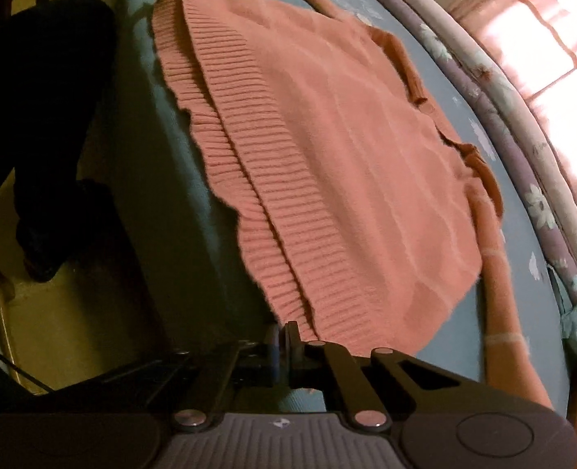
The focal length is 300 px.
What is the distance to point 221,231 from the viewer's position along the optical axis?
18.4 cm

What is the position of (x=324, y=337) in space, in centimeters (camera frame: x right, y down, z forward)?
(2.2, 6.2, 17.8)

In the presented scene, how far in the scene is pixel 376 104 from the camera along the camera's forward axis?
1.115 feet

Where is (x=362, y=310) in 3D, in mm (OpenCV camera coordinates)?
(52, 53, 205)

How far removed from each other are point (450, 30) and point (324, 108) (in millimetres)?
1052

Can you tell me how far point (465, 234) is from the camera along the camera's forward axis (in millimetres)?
348

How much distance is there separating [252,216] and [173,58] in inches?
6.24

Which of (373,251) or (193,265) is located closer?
(193,265)

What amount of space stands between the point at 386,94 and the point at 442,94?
0.413 meters

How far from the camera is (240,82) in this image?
233 mm

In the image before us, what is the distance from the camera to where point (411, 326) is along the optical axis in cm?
22.2

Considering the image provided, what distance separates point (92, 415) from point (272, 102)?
0.813ft

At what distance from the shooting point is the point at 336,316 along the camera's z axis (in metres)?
0.191

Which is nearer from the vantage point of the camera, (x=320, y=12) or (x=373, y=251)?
(x=373, y=251)

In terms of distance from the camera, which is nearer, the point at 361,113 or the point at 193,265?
the point at 193,265

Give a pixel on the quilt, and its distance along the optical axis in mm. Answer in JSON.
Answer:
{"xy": [509, 112], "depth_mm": 789}

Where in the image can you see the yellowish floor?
[70,330]

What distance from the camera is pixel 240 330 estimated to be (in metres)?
0.177

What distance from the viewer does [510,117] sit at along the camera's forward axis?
2.600ft
